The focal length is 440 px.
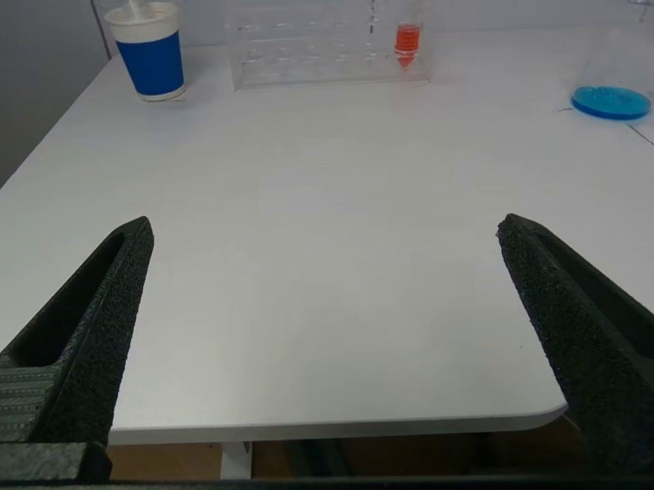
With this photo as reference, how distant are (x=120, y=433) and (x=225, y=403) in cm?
5.5

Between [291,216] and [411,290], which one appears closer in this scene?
[411,290]

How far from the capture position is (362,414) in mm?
225

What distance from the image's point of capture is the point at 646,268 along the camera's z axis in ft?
0.984

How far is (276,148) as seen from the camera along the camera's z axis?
1.382 feet

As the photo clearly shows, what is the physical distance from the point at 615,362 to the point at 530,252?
0.035 metres

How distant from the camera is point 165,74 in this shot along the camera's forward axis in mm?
496

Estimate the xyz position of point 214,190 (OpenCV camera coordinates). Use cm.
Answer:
(-9.7, -4.7, 37.1)

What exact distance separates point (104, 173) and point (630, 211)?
1.441 ft

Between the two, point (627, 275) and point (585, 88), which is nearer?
point (627, 275)

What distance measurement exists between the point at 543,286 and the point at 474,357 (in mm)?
159

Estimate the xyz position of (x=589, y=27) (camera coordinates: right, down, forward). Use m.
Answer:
(0.388, -0.323, 0.673)

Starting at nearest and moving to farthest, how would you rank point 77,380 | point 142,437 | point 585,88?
1. point 77,380
2. point 142,437
3. point 585,88

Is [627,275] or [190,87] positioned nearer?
[627,275]

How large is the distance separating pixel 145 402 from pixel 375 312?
0.461ft

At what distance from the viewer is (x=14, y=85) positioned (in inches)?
27.94

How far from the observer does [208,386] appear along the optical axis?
0.772 ft

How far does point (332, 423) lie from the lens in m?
0.222

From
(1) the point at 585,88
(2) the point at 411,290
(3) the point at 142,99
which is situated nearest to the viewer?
(2) the point at 411,290

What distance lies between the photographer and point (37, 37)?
2.137ft

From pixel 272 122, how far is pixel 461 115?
0.199 m

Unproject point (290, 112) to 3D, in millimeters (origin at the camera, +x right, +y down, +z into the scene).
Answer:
(-41, -146, 480)

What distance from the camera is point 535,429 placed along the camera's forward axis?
234 mm
